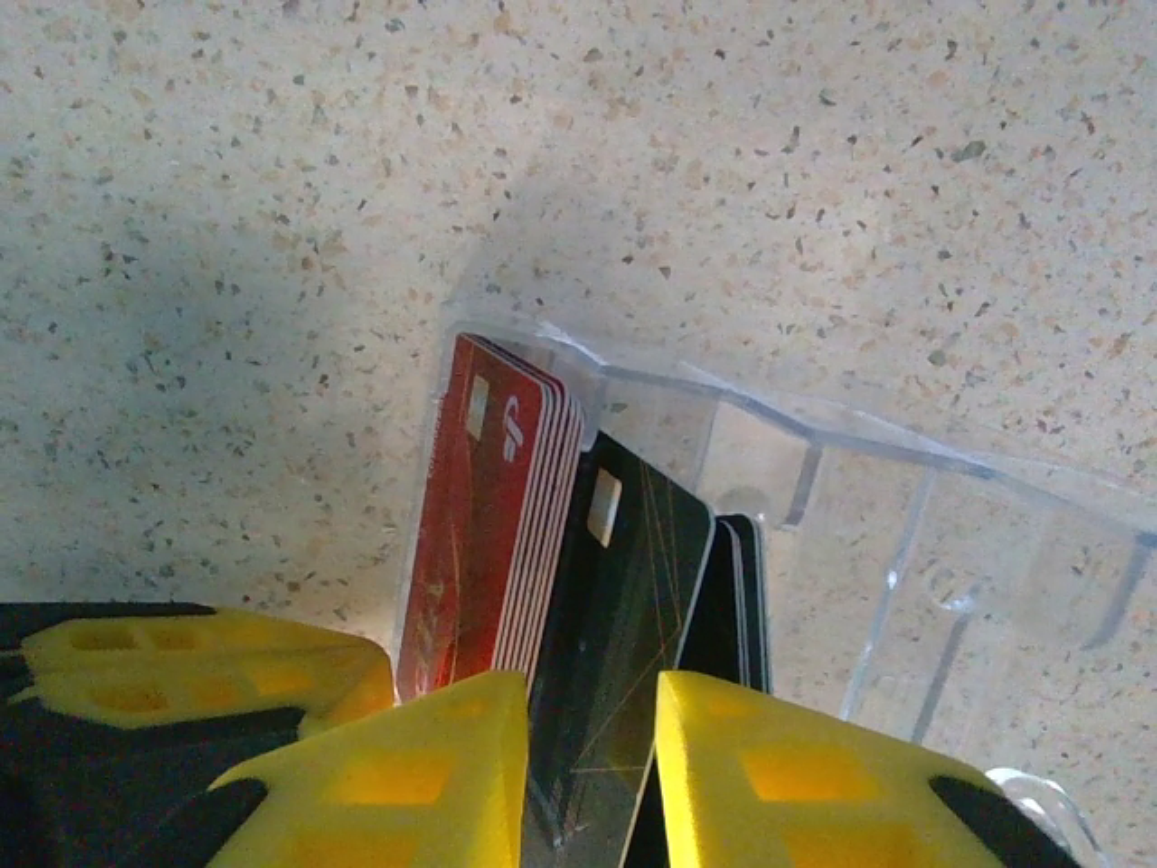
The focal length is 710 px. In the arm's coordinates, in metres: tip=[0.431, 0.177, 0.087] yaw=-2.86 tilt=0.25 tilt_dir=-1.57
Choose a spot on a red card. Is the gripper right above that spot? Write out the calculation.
Red card: at (467, 525)
Going straight down, the gripper lands at: (584, 651)
Offset right in the image: about -0.019 m
Offset up in the image: about 0.011 m
Image right, in the arm's axes = (cos(yaw), sin(yaw)) = (cos(-2.86), sin(-2.86)) = (-0.961, -0.278)
Image up, in the arm's axes = (-sin(yaw), cos(yaw)) = (0.278, -0.961)
Move = offset right * image right + offset up * image up = -0.019 * (-0.961, -0.278) + 0.011 * (0.278, -0.961) = (0.021, -0.005) m
Target = tip + move = (0.431, 0.177) + (0.021, -0.005) = (0.452, 0.172) m
Distance to move = sqrt(0.021^2 + (-0.005)^2) = 0.022 m
Lined up (within 0.02 m)? 0.022 >= 0.02, so no
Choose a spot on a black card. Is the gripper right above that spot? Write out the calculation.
Black card: at (615, 579)
Going straight down, the gripper lands at: (584, 651)
Offset right in the image: about 0.005 m
Offset up in the image: about 0.011 m
Image right, in the arm's axes = (cos(yaw), sin(yaw)) = (cos(-2.86), sin(-2.86)) = (-0.961, -0.278)
Image up, in the arm's axes = (-sin(yaw), cos(yaw)) = (0.278, -0.961)
Move = offset right * image right + offset up * image up = 0.005 * (-0.961, -0.278) + 0.011 * (0.278, -0.961) = (-0.002, -0.012) m
Target = tip + move = (0.431, 0.177) + (-0.002, -0.012) = (0.429, 0.165) m
Distance to move = sqrt((-0.002)^2 + (-0.012)^2) = 0.012 m
Lined up (within 0.02 m)? 0.012 < 0.02, so yes
